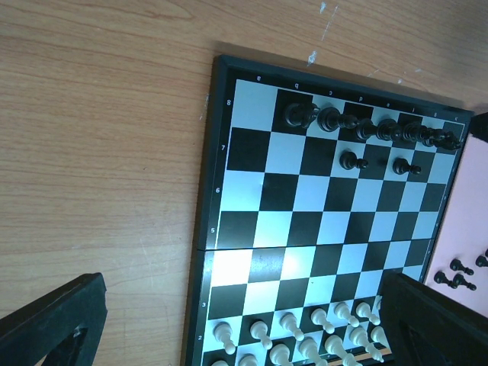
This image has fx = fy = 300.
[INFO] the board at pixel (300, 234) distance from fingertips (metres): 0.173
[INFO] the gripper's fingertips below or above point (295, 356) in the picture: above
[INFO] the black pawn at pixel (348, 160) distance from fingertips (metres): 0.189
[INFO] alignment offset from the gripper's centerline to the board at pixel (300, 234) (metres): 0.050 to the right; 0.077 down
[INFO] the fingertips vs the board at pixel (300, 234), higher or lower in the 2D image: lower
